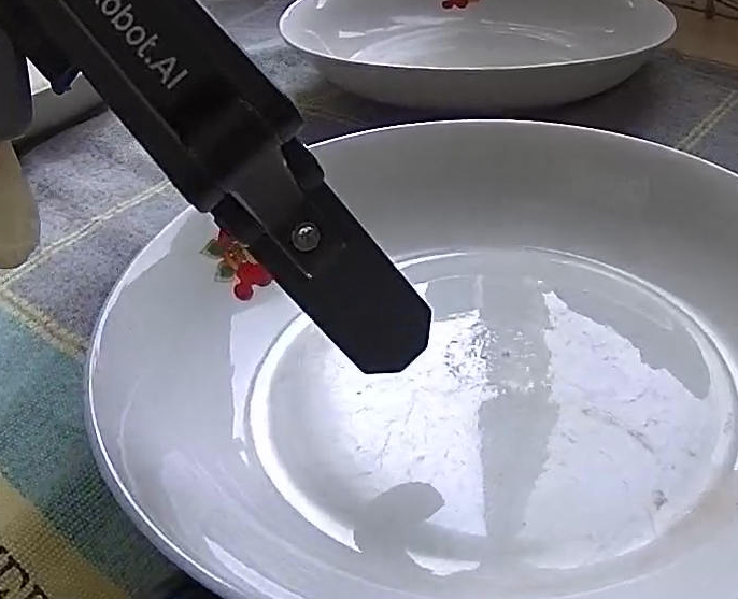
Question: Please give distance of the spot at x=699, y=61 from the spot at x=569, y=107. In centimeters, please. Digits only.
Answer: 10.3

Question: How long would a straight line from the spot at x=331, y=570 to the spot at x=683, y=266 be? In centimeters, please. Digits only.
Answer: 12.1

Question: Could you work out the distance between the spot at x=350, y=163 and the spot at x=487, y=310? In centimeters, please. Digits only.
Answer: 6.8

